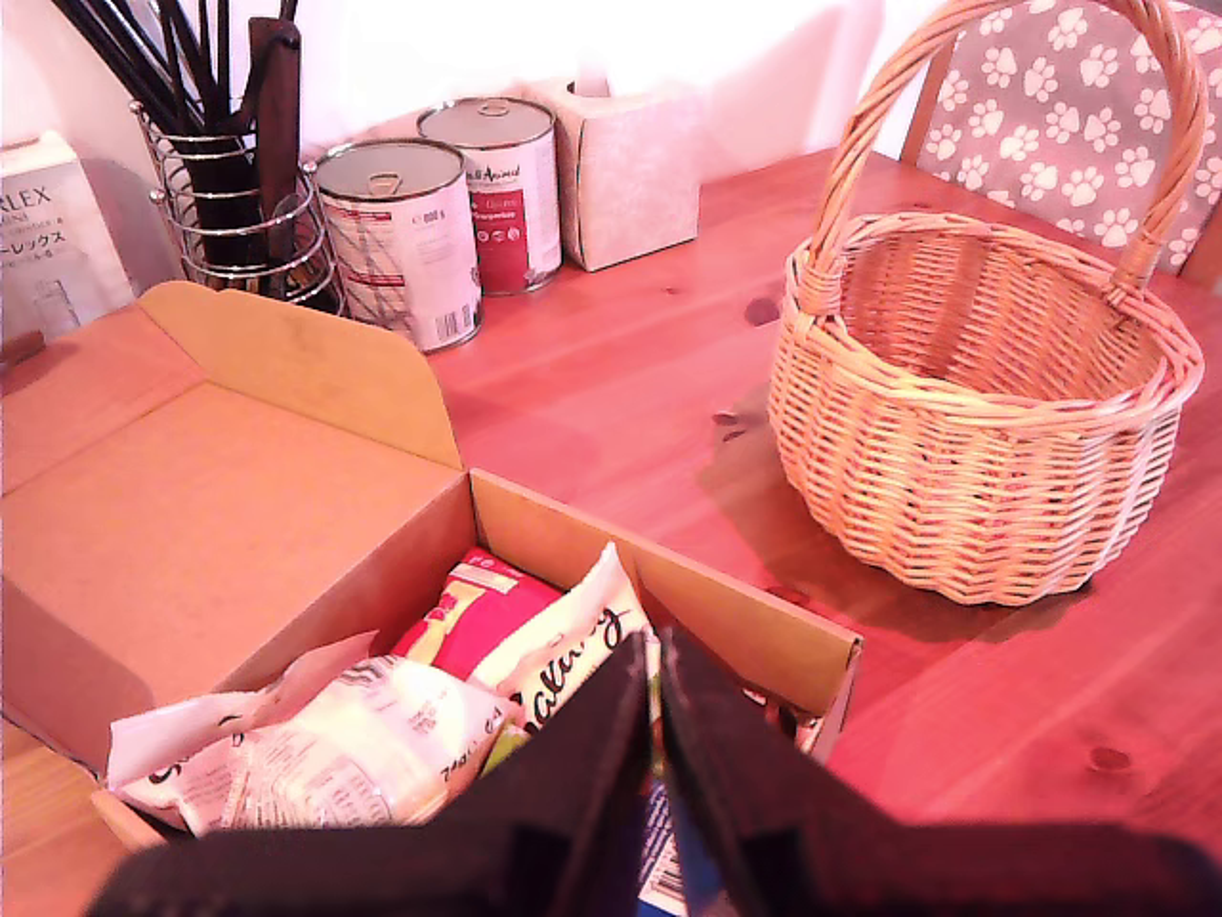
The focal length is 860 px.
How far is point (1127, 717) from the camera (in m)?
0.38
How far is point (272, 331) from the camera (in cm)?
43.8
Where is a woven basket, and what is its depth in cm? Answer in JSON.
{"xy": [978, 463], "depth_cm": 36.2}
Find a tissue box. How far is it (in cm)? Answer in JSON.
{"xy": [625, 151], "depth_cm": 65.6}
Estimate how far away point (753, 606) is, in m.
0.34
